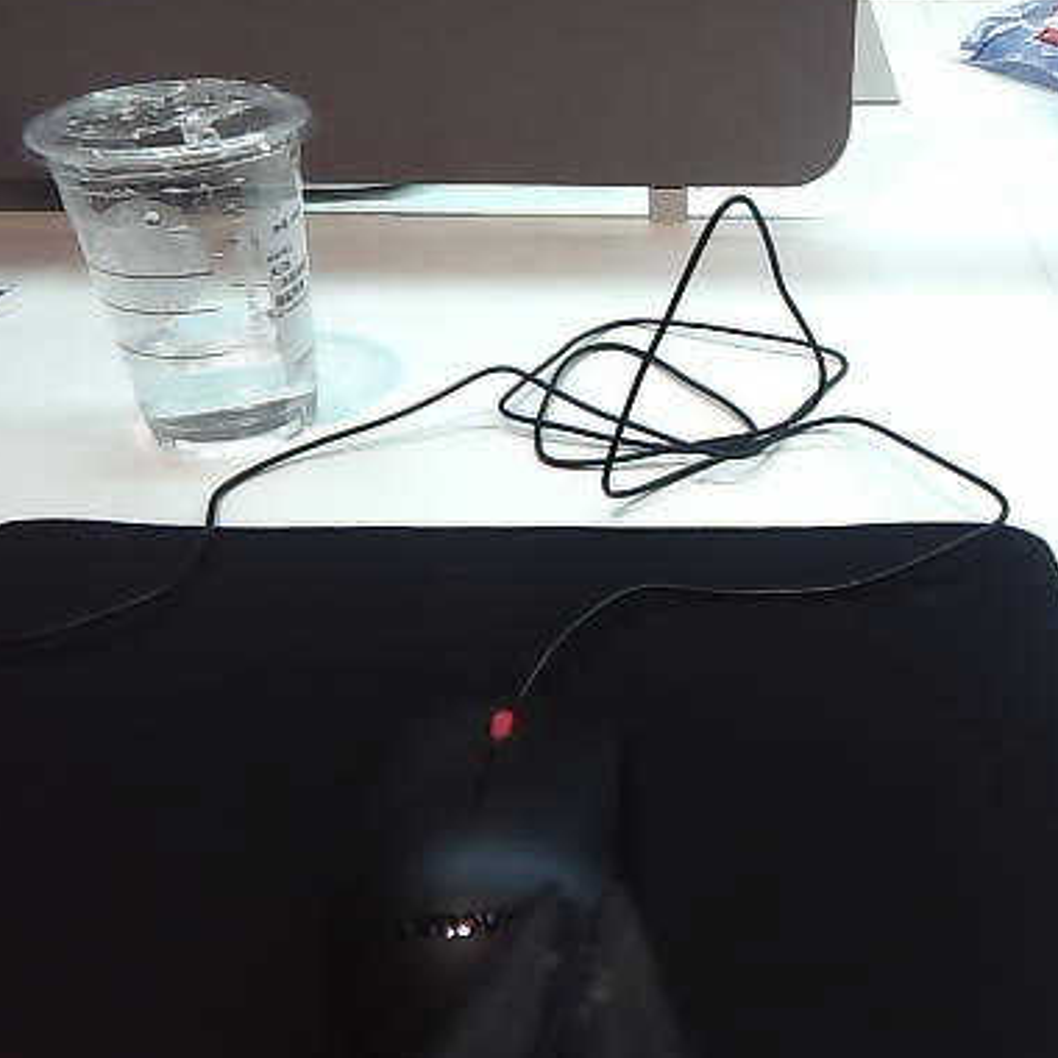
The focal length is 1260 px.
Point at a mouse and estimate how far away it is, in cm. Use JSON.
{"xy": [496, 797], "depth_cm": 28.2}
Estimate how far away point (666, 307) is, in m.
0.614
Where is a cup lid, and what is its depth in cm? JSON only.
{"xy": [154, 123], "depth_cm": 43.9}
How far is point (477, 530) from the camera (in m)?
0.432
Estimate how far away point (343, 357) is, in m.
0.564
